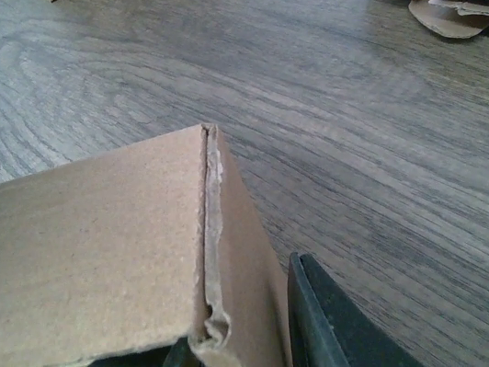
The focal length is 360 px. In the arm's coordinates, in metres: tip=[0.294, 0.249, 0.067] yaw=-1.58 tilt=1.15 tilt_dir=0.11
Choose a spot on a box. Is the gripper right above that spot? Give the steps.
Box: at (133, 249)
Going straight down, the gripper lands at: (253, 275)
Offset right in the picture: about -0.011 m
Offset up in the picture: about -0.009 m, ignoring height (the point only appears above the landing spot because of the viewpoint)
Picture right, in the arm's axes = (cos(yaw), sin(yaw)) = (cos(-1.58), sin(-1.58)) = (-0.009, -1.000)
Picture up, in the arm's axes = (-sin(yaw), cos(yaw)) = (1.000, -0.009)
Move = offset right * picture right + offset up * picture up = -0.011 * (-0.009, -1.000) + (-0.009) * (1.000, -0.009) = (-0.009, 0.011) m
New position = tip + move = (0.294, 0.249) + (-0.009, 0.011) = (0.285, 0.260) m
Distance to move = sqrt((-0.009)^2 + 0.011^2) = 0.014 m
Lined up (within 0.02 m)? 0.014 < 0.02, so yes
